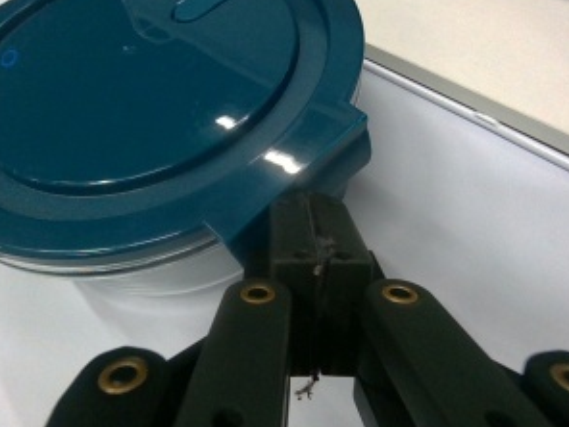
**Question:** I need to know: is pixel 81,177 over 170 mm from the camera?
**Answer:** No.

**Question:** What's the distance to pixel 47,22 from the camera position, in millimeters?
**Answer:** 160 mm.

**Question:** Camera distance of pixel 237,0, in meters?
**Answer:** 0.146 m.

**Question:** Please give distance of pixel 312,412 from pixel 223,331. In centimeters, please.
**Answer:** 8.8 cm.

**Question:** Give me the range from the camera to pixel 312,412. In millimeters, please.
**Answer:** 136 mm.

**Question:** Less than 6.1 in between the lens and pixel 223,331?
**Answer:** Yes.

